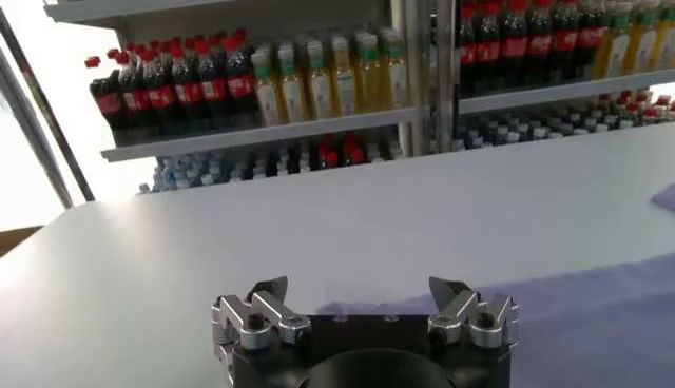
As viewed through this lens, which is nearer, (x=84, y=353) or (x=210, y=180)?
(x=84, y=353)

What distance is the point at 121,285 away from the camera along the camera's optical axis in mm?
313

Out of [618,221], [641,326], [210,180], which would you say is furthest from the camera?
[210,180]

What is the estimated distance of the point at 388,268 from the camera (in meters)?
0.294

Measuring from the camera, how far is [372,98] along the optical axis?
98.1 cm

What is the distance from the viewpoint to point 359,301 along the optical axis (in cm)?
26.5

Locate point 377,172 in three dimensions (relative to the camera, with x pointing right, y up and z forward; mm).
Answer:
(48, 33, 455)

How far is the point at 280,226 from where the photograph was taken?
370 mm

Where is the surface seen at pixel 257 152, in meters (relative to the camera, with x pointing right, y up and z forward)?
(-0.295, 0.161, 1.233)

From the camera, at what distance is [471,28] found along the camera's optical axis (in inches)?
36.16

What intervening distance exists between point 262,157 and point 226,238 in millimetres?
868

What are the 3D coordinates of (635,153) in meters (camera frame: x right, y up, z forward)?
(0.361, 0.054, 0.420)

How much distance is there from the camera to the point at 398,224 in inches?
13.72

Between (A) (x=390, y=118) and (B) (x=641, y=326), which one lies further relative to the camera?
(A) (x=390, y=118)

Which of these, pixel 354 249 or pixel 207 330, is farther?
pixel 354 249

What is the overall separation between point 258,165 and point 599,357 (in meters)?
1.055

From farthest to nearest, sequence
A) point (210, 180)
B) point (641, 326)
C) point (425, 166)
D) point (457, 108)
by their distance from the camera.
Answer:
point (210, 180)
point (457, 108)
point (425, 166)
point (641, 326)

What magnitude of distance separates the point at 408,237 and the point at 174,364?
0.214 meters

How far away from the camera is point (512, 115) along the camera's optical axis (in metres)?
1.217

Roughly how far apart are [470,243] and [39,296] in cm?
39.4

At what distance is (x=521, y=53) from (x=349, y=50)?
476mm

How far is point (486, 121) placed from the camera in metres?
1.181

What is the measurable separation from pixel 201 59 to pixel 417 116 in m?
0.596
